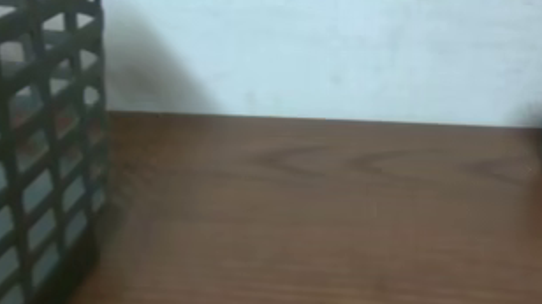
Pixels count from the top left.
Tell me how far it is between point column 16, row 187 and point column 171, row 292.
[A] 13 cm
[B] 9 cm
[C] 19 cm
[A] 13 cm

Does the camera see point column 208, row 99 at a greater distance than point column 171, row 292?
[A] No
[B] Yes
[B] Yes

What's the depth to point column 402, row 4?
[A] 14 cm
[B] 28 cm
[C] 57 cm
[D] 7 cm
[C] 57 cm

